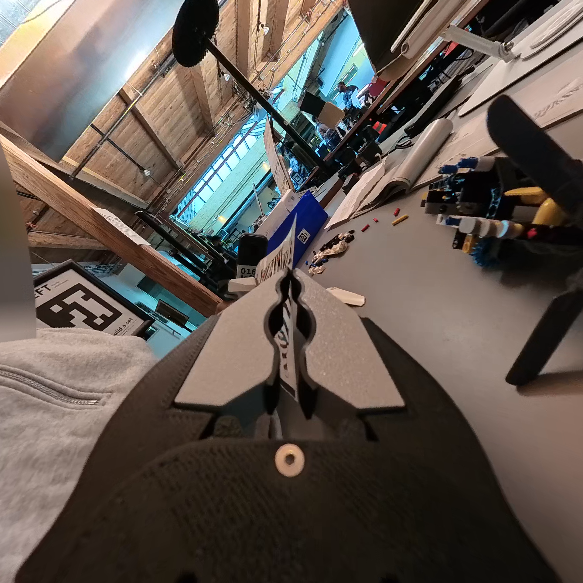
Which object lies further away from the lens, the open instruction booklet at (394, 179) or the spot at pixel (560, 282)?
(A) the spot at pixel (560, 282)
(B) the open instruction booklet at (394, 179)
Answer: (B)
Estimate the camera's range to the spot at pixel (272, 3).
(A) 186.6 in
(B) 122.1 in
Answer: (A)
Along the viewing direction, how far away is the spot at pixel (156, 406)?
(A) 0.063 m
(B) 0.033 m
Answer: (A)
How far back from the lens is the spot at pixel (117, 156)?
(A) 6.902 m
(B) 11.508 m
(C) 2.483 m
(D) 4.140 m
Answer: (D)
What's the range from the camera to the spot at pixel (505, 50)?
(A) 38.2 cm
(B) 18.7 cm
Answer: (A)
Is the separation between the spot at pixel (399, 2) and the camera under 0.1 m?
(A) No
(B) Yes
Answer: (A)
